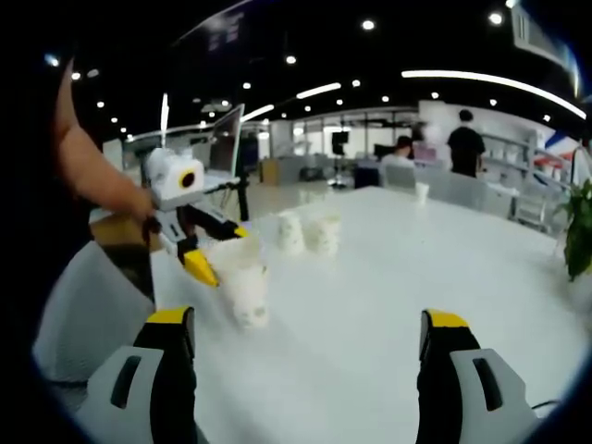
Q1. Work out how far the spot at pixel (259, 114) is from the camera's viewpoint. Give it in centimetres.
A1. 516.8 centimetres from the camera.

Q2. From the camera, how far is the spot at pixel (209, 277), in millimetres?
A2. The camera is 185 millimetres from the spot at pixel (209, 277).

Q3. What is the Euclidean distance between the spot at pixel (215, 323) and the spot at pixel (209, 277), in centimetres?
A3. Estimated: 11.9 centimetres.

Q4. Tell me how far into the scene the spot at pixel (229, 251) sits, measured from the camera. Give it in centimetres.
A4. 19.8 centimetres.

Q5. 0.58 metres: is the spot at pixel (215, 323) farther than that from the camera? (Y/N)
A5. N

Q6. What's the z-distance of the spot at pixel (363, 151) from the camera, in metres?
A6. It's 5.361 metres away.

